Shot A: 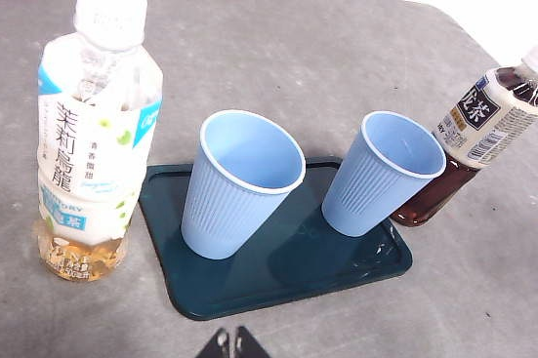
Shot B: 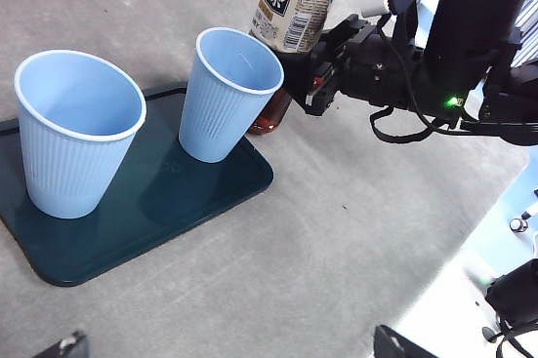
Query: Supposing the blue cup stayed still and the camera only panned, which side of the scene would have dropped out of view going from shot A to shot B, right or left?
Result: left
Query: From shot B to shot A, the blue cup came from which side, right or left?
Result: left
